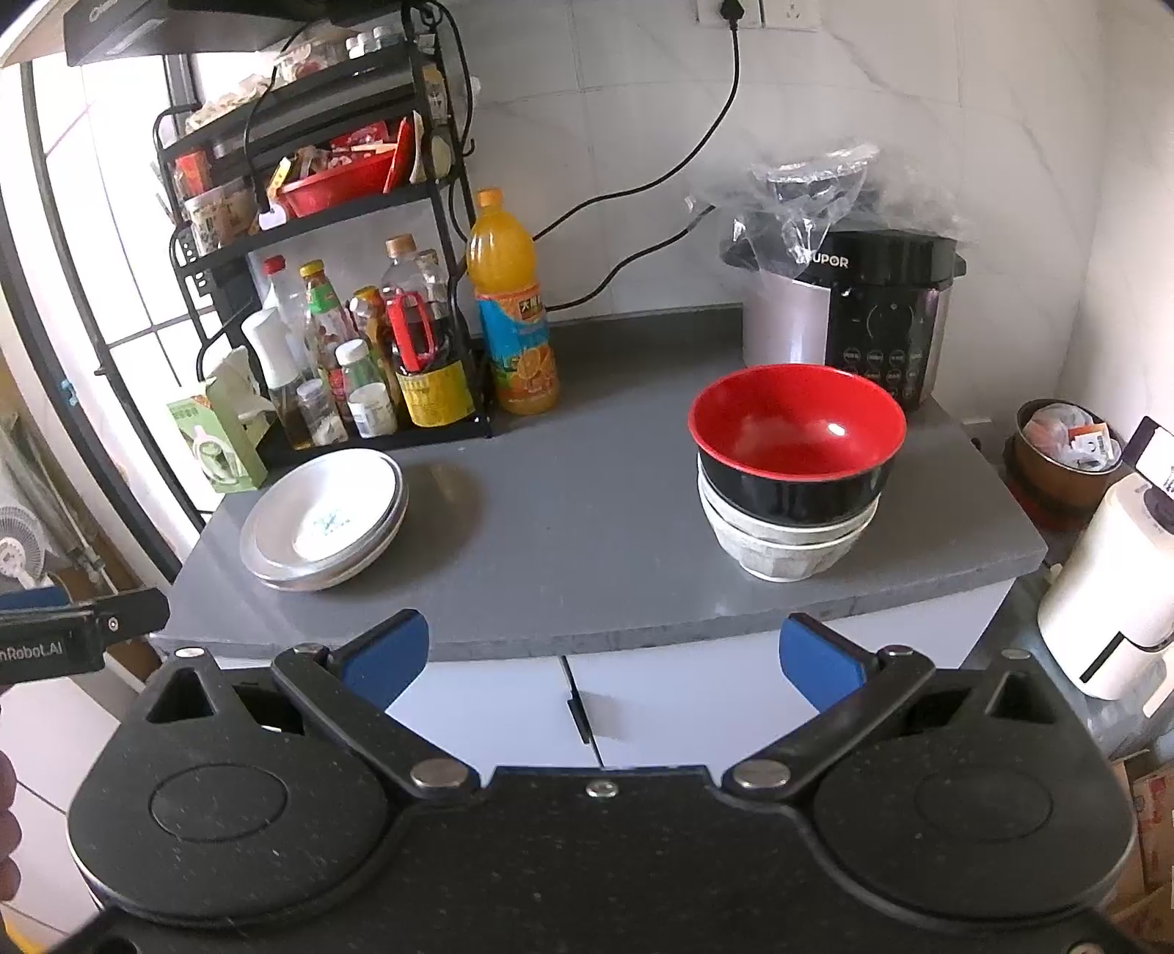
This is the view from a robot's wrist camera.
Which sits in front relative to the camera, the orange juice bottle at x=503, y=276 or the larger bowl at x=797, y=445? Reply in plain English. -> Comparing the orange juice bottle at x=503, y=276 with the larger bowl at x=797, y=445, the nearer to the camera is the larger bowl.
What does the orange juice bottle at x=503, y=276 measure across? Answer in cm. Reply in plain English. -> The width of the orange juice bottle at x=503, y=276 is 7.4 cm.
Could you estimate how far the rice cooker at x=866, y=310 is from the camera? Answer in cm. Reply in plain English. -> Measured from the camera, the rice cooker at x=866, y=310 is 49.3 cm away.
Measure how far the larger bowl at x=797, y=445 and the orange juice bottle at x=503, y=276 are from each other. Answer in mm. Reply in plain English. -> The 3D distance between the larger bowl at x=797, y=445 and the orange juice bottle at x=503, y=276 comes to 370 mm.
